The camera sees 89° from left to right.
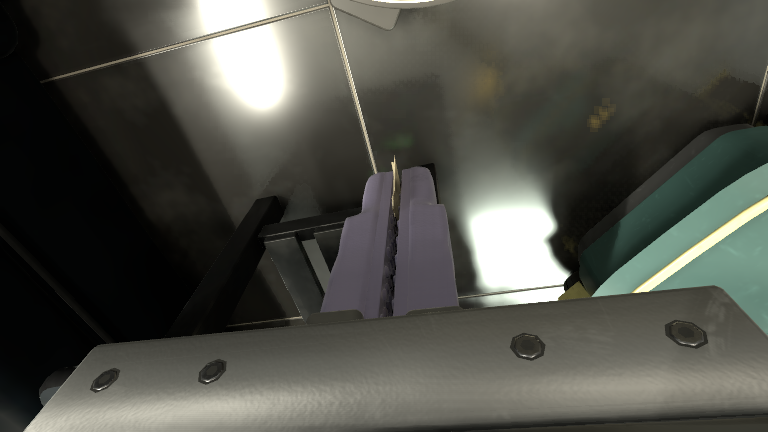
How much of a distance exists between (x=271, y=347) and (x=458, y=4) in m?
0.59

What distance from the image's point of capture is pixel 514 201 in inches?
28.18

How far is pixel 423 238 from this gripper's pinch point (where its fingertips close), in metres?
0.05

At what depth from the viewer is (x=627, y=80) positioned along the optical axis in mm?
591

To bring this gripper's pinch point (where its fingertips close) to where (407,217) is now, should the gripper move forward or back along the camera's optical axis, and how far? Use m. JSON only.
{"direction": "back", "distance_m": 0.035}

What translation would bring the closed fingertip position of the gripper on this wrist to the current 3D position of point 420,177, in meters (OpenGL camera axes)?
(0.005, 0.004, 0.016)

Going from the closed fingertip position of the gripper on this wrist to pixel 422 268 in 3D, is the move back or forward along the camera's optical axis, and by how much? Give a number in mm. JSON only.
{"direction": "back", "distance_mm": 57}

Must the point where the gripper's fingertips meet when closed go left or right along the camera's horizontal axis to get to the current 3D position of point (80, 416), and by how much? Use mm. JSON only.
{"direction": "left", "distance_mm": 56}

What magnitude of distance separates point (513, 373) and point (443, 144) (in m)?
0.63

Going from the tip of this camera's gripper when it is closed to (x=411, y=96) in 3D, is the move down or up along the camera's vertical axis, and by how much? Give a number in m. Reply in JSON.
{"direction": "up", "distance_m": 0.181}

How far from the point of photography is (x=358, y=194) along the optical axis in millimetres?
728

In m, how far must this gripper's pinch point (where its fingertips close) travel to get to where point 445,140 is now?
0.53

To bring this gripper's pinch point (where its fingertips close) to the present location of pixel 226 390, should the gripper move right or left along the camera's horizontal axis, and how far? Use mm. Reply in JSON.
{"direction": "left", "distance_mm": 32}

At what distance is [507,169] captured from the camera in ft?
2.24

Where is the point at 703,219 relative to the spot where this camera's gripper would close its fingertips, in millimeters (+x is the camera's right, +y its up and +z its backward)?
(343, -13, -277)

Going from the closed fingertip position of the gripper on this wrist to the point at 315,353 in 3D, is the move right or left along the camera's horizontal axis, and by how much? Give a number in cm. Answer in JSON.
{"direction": "left", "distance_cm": 1.8}

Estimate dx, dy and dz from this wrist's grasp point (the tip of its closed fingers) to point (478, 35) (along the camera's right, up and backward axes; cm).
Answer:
(13.1, 25.4, -41.9)

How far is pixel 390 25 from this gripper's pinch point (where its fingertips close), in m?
0.45

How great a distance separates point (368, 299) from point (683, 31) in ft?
2.25

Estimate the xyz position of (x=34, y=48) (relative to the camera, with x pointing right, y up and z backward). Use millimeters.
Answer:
(-553, 265, -620)
